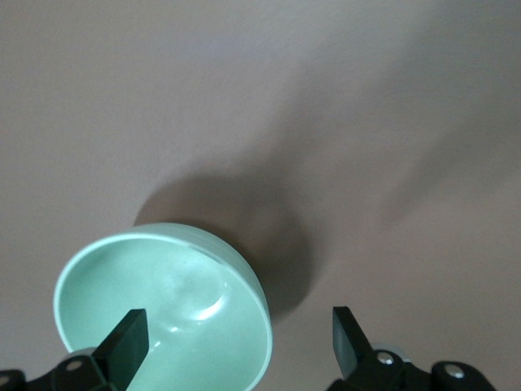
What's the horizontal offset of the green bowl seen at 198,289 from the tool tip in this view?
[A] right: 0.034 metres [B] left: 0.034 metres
B
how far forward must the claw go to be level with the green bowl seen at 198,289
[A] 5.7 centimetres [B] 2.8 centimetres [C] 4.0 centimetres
A
